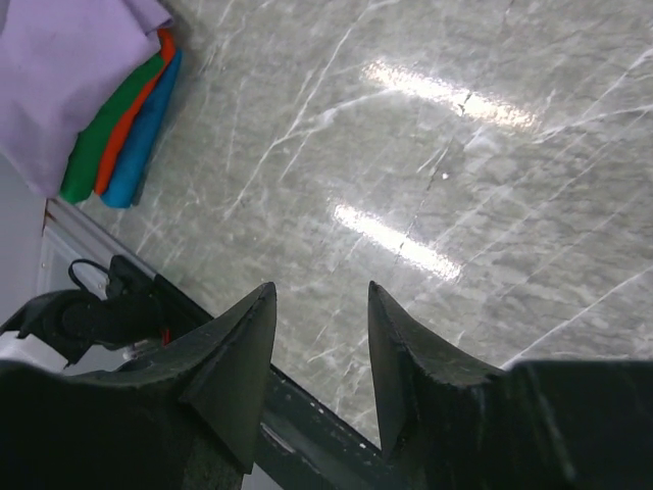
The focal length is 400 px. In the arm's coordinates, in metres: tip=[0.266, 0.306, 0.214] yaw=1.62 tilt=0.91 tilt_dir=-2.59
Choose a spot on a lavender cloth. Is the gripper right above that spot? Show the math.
Lavender cloth: pixel (68, 51)
Spot straight below the gripper: (461, 243)
Gap right in the picture ~ -0.371 m
Gap up in the picture ~ 0.183 m
Picture right, in the arm's axes = (cos(yaw), sin(yaw)) = (cos(1.62), sin(1.62)) = (-0.049, 0.999)
Picture up, in the arm's axes = (-sin(yaw), cos(yaw)) = (-0.999, -0.049)
Move = gap right * picture right + gap up * picture up = -0.371 * (-0.049, 0.999) + 0.183 * (-0.999, -0.049) = (-0.165, -0.380) m
New position = tip + move = (0.266, 0.306) + (-0.165, -0.380) = (0.101, -0.074) m
Length of the move = sqrt((-0.165)**2 + (-0.380)**2) = 0.414 m
Lined up (within 0.02 m)? 0.414 >= 0.02, so no
